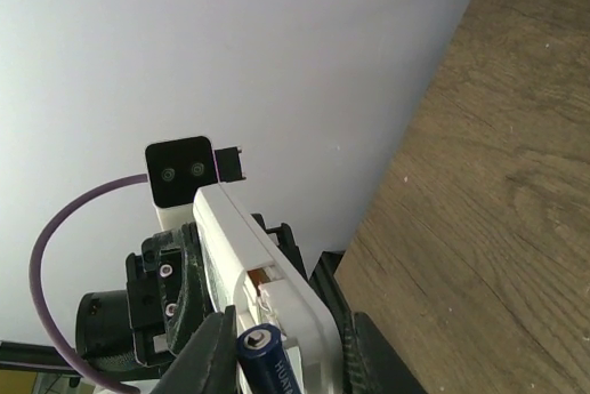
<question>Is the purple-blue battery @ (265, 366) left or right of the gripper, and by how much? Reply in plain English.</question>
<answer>Something like 0.8 cm to the left.</answer>
